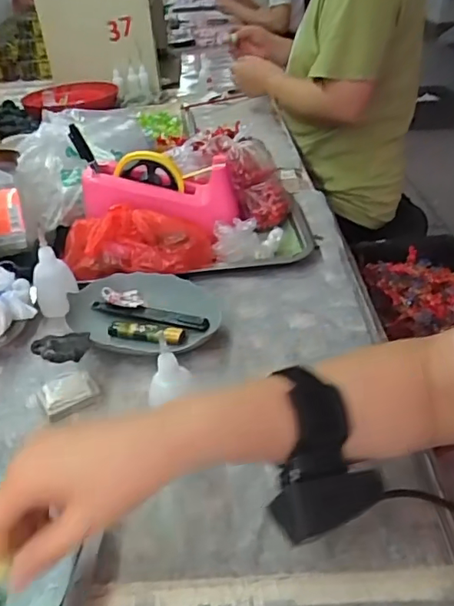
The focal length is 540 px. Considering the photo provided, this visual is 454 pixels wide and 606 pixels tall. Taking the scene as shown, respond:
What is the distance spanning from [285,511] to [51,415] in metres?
0.240

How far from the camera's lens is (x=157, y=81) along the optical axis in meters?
1.381

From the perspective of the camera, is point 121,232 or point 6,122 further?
point 6,122

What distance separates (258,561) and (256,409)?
0.113m

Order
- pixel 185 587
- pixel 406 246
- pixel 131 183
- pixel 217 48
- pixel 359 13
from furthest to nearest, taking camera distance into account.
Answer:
pixel 217 48
pixel 406 246
pixel 359 13
pixel 131 183
pixel 185 587

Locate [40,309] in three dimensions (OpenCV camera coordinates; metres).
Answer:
(-0.206, 0.007, 0.585)

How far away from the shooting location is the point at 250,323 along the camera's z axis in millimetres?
562

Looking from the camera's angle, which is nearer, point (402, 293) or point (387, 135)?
point (402, 293)

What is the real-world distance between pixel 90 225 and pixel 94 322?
0.127 m

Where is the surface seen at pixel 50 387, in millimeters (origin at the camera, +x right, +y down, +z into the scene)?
(-160, 76, 479)

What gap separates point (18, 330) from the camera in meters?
0.546

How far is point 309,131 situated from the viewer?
1.116 meters

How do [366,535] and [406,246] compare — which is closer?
[366,535]

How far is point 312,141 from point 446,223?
4.374ft

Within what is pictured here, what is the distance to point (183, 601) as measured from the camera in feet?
1.103

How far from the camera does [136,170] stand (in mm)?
678

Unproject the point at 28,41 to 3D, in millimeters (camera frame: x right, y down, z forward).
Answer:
(-612, -806, 1626)

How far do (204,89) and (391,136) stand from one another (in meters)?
0.467

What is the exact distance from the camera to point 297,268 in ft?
2.084

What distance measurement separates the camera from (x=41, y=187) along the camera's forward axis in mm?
729

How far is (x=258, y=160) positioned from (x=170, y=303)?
27.0cm

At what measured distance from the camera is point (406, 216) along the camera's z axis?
1212mm

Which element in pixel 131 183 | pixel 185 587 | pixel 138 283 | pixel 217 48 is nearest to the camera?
pixel 185 587
